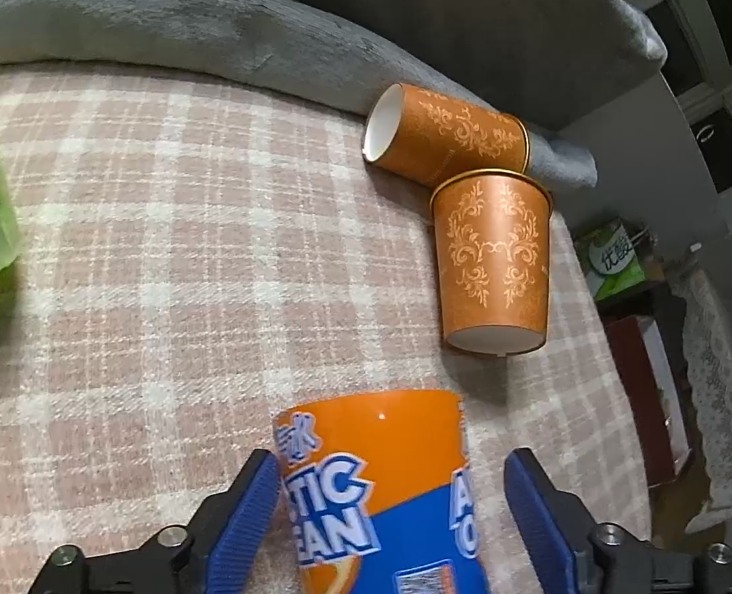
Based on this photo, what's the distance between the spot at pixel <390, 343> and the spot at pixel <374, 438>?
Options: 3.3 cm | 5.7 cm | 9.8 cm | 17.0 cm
9.8 cm
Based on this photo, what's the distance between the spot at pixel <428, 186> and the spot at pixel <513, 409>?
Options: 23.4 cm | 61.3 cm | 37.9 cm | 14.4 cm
14.4 cm
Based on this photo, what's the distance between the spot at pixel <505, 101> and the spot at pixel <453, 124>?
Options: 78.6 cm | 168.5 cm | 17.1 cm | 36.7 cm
17.1 cm
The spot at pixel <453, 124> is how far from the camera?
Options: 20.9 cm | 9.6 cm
20.9 cm
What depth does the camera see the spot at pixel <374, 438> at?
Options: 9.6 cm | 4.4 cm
9.6 cm
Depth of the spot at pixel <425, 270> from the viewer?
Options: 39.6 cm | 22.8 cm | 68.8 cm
22.8 cm
